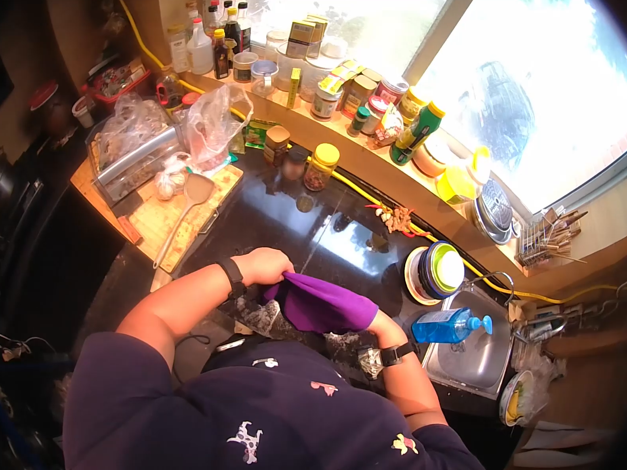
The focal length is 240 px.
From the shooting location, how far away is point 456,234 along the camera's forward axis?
78.5 cm

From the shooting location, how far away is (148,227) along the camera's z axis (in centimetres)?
62.5

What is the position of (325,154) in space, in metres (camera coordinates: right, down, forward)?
(0.036, -0.226, 0.660)

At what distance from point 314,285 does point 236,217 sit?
38.0 centimetres

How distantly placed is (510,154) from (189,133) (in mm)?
1100

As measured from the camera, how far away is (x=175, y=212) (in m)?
0.655

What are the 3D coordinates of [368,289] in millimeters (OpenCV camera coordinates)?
(173, 169, 736)

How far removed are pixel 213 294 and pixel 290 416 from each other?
0.229 metres

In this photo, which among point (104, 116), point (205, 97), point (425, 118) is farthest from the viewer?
point (104, 116)

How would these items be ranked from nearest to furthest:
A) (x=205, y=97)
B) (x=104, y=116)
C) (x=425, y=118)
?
(x=425, y=118) < (x=205, y=97) < (x=104, y=116)

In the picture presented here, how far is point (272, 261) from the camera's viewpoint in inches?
17.24

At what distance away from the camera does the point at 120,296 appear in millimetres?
1092

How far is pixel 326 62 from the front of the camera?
0.575m

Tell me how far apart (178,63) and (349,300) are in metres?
0.918

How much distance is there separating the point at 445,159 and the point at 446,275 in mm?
355

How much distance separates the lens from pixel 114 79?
56.0 cm

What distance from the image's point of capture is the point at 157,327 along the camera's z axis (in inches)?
10.09

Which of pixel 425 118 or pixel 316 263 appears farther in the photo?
pixel 316 263

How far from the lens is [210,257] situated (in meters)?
0.663

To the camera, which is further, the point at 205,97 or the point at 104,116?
the point at 104,116

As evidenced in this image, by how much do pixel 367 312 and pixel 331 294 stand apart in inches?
3.00

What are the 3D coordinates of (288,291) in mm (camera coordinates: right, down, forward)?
(-57, 131, 557)
